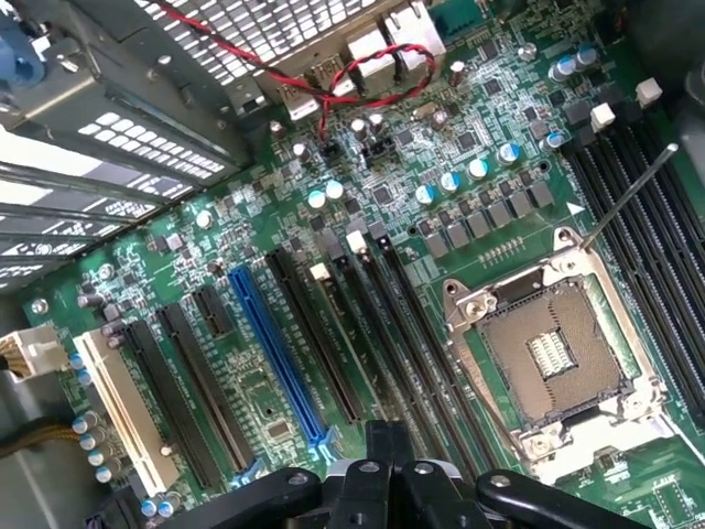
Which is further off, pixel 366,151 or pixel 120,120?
Pixel 366,151.

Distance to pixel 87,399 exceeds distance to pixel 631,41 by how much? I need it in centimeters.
Roughly 3.4 cm.

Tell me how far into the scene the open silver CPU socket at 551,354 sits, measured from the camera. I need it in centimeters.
Roughly 20.2 cm.

